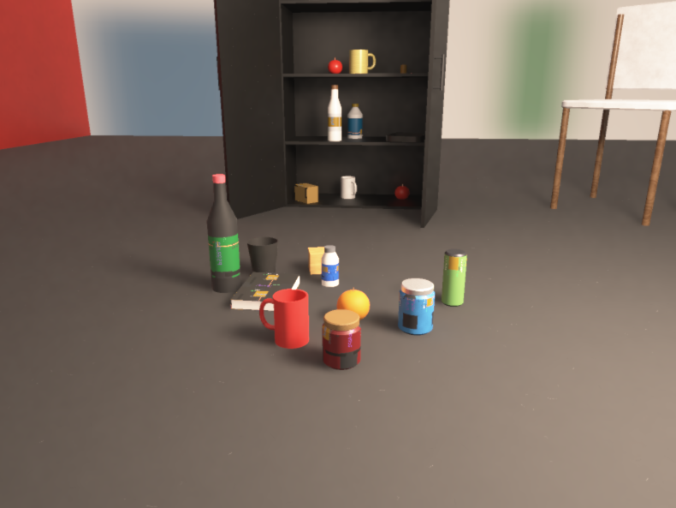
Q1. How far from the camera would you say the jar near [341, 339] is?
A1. 943 millimeters

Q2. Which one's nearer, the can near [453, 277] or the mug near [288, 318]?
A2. the mug

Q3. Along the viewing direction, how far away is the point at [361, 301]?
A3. 1139 millimeters

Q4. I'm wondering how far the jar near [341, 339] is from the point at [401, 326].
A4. 214 millimeters

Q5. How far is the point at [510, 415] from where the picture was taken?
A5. 835 millimeters

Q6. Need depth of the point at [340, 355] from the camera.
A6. 953 millimeters

